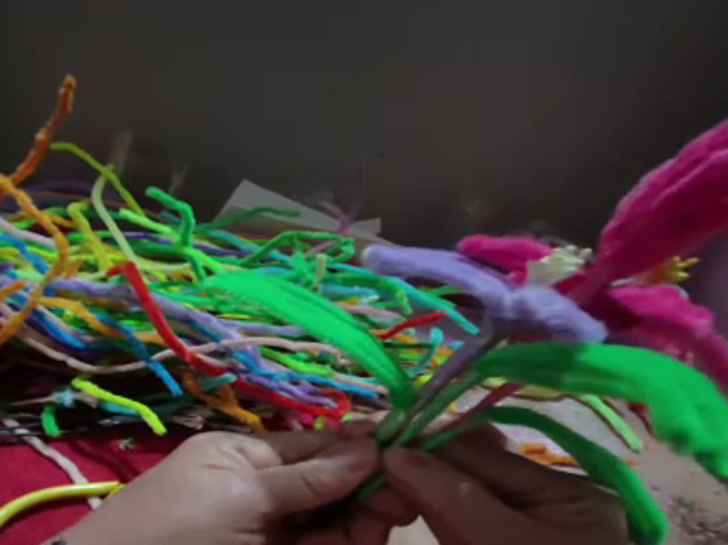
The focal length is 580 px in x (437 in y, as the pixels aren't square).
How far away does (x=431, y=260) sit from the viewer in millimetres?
164

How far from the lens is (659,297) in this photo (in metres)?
0.151

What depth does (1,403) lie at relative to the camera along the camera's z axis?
0.278 meters

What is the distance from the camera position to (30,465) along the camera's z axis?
0.819ft

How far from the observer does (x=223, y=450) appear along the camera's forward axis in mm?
173

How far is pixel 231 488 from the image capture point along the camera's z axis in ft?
0.493

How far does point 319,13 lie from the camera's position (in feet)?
2.448

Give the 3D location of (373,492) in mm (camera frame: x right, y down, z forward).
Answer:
(5, 95, 182)

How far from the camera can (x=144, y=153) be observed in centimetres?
53.8

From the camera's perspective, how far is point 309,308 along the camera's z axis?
0.650 ft
